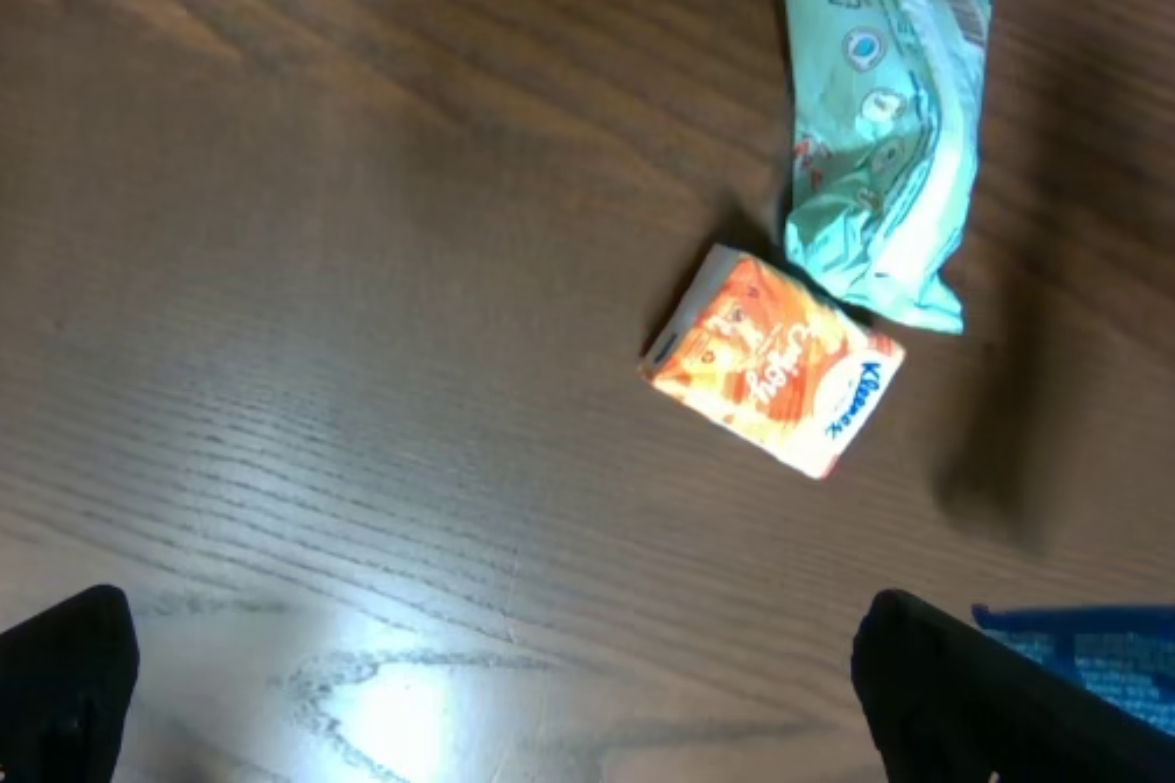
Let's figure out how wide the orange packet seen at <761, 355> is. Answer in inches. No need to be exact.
2 in
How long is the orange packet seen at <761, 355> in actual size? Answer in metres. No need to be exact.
0.07 m
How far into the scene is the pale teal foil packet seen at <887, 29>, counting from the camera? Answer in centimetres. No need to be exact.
23 cm
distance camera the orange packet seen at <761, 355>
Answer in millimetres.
247 mm
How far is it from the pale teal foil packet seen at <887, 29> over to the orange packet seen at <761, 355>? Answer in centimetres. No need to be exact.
11 cm
